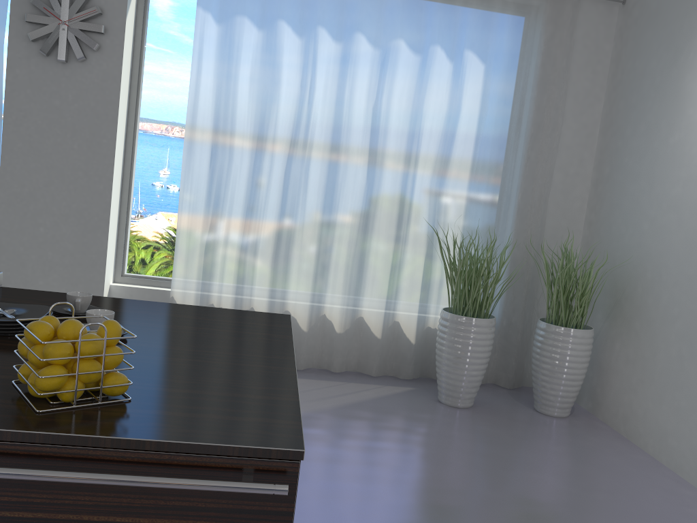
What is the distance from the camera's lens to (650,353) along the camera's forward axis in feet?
12.6

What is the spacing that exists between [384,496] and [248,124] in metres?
2.76

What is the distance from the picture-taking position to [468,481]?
10.0 ft

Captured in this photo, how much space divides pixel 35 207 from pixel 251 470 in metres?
3.74

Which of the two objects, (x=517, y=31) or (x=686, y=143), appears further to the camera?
(x=517, y=31)

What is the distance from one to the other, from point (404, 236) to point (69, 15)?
279cm

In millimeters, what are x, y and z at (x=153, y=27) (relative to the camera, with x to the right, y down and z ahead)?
(-1428, -1712, 4419)

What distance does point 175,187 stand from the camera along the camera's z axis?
4.57 m

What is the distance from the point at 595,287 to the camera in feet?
14.0

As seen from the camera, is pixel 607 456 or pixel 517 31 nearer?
pixel 607 456

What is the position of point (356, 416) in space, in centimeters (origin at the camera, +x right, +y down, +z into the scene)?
(5, 97, 378)

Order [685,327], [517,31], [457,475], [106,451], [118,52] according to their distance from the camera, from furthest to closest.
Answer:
[517,31] → [118,52] → [685,327] → [457,475] → [106,451]

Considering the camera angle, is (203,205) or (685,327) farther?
(203,205)

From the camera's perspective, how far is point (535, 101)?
464 cm

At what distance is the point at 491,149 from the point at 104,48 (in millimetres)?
2878

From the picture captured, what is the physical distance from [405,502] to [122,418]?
1.90 metres

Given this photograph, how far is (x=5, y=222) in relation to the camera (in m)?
4.19

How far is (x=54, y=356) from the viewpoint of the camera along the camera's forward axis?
119cm

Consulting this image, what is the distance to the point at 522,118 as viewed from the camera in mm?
4571

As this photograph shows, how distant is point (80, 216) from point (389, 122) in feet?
7.63

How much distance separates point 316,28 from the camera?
14.4 ft

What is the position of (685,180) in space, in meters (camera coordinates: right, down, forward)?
(2.06, -0.50, 3.69)

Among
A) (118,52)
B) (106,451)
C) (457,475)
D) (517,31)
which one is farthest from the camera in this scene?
(517,31)
